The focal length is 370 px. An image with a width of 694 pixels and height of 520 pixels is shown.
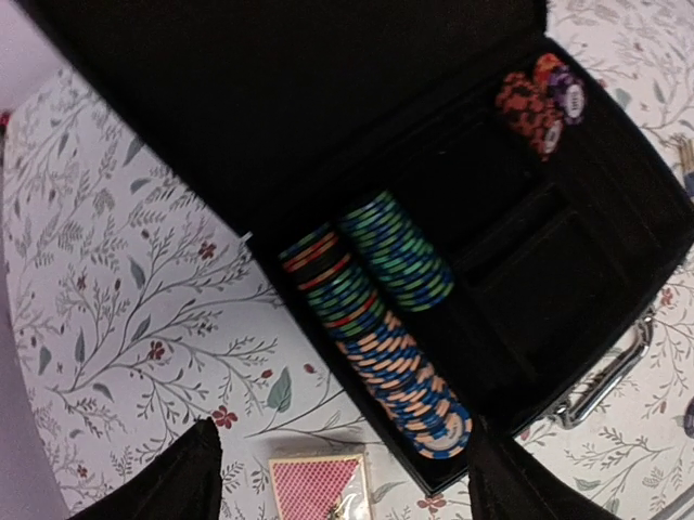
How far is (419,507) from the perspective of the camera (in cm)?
21.9

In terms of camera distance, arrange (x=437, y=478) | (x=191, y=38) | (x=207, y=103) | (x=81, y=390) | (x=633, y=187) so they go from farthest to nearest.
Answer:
(x=81, y=390) → (x=633, y=187) → (x=437, y=478) → (x=207, y=103) → (x=191, y=38)

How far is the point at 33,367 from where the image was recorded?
27.4cm

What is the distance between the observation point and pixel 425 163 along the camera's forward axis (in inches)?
9.66

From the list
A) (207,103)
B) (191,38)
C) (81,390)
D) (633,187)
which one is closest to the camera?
(191,38)

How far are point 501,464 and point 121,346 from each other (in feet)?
0.974

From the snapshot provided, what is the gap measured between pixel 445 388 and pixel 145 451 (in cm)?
24.3

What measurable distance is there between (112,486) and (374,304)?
293mm

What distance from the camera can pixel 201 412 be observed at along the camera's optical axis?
24.9 cm

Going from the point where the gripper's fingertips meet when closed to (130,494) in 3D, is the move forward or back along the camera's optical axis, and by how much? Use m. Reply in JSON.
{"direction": "back", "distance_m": 0.040}

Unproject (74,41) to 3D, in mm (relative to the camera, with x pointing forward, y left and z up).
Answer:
(105, 109, 86)

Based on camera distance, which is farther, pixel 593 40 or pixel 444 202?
pixel 593 40

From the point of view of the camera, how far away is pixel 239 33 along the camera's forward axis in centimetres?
14.9

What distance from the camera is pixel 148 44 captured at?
128 millimetres

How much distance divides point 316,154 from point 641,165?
258mm

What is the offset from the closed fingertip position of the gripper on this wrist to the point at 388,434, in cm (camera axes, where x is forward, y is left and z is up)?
(11.0, -2.7, -5.7)

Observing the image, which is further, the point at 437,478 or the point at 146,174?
the point at 146,174

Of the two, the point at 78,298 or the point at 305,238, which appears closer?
the point at 305,238

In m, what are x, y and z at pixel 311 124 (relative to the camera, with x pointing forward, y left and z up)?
(0.210, 0.019, 0.078)

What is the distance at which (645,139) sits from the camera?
216mm

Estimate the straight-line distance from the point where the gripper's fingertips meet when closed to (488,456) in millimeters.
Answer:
39

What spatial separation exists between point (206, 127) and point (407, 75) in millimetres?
132

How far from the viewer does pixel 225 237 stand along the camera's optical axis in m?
0.271

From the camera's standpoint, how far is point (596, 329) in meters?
0.201

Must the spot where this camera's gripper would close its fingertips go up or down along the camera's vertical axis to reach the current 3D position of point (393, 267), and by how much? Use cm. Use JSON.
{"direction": "up", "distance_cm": 4.5}

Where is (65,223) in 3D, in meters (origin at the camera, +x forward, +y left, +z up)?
(0.296, 0.277, 0.031)

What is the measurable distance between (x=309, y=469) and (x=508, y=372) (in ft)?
0.472
